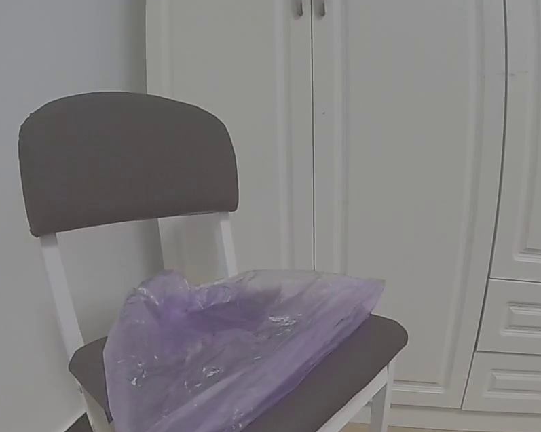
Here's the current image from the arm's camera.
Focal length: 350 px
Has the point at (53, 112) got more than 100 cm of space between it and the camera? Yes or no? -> no
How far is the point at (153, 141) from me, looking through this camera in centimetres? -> around 59.0 cm
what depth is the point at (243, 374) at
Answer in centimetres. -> around 30.7 cm
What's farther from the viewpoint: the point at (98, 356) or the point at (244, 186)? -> the point at (244, 186)
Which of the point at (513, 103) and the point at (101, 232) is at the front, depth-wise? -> the point at (513, 103)
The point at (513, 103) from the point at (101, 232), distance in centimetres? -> around 104.6 cm
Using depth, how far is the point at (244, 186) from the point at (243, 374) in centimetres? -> around 56.8 cm
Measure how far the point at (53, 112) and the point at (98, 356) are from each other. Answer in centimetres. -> around 34.8 cm
